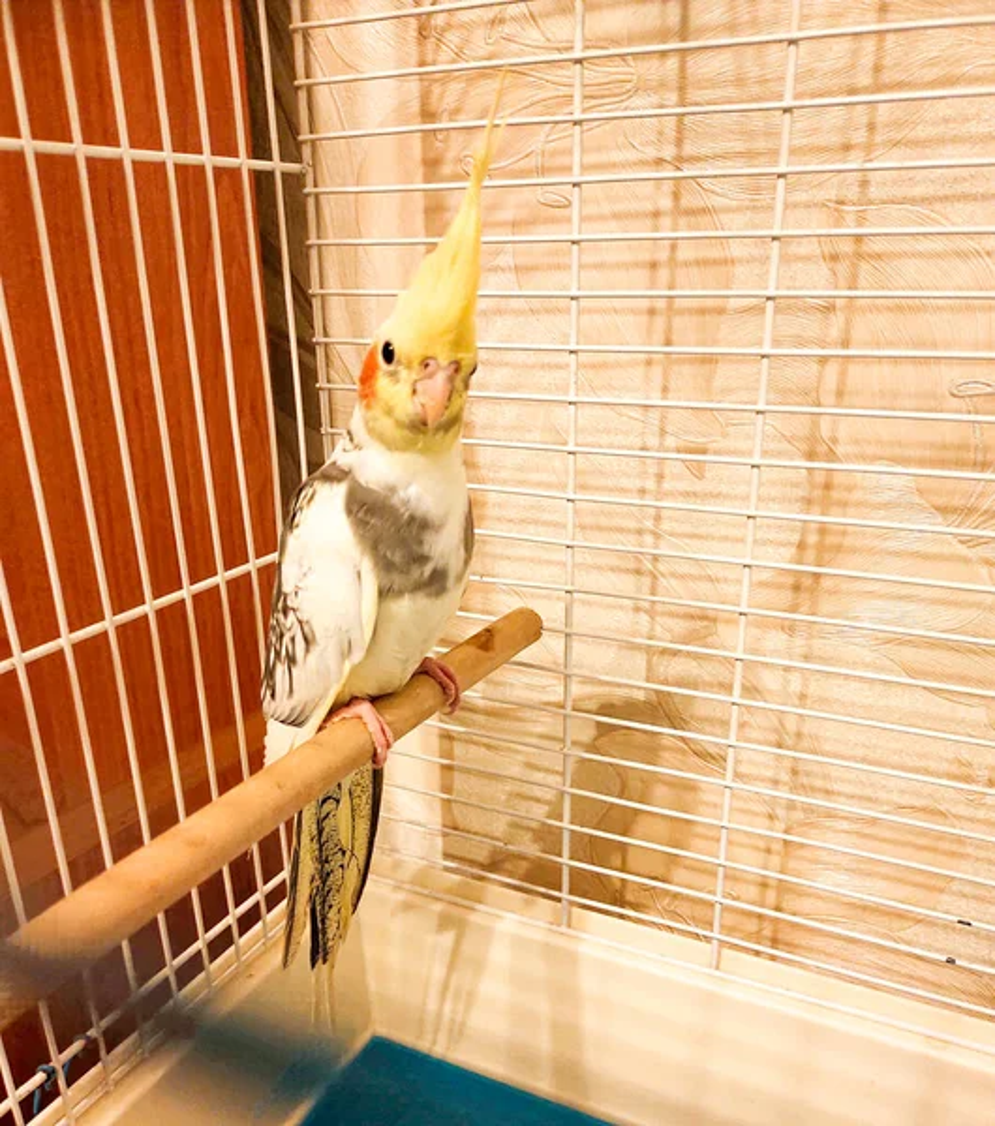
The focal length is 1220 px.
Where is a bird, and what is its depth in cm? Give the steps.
Location: (374, 563)
Edge pixels: (291, 961), (502, 83)
Apparent size = √((502 − 291)² + (961 − 83)²) = 903 px
Physical size ≈ 26.0 cm
Distance = focal length × physical size / apparent size = 1220 × 26.0 / 903 = 35.1 cm
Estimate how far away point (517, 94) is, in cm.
41.4
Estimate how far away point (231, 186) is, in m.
0.423
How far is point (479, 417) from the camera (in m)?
0.454
